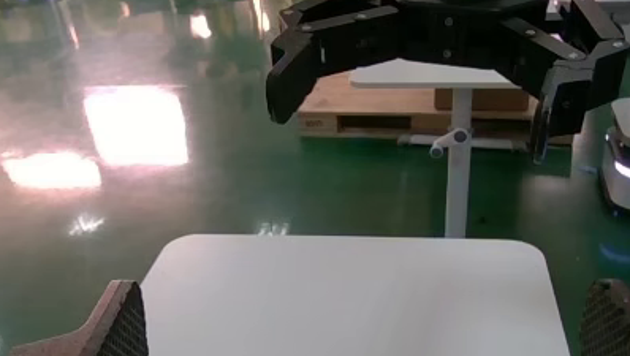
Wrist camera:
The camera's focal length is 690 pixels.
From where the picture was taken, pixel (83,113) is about 322.3 centimetres away.
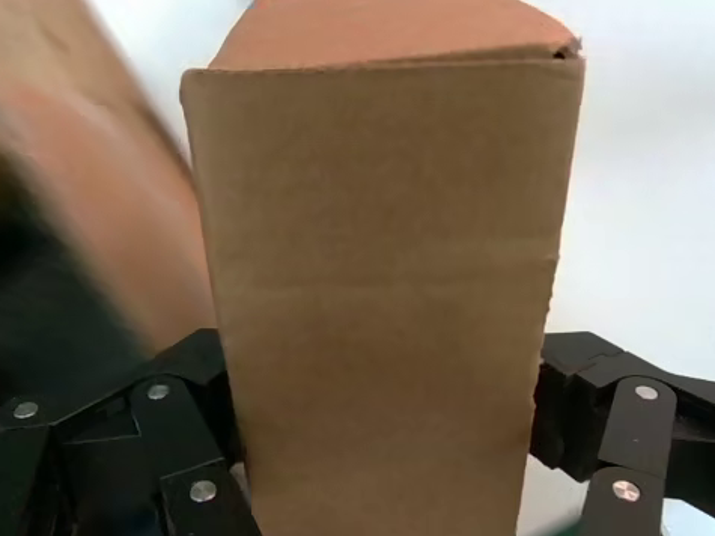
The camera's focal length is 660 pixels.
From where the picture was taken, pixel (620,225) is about 47.5 centimetres away.
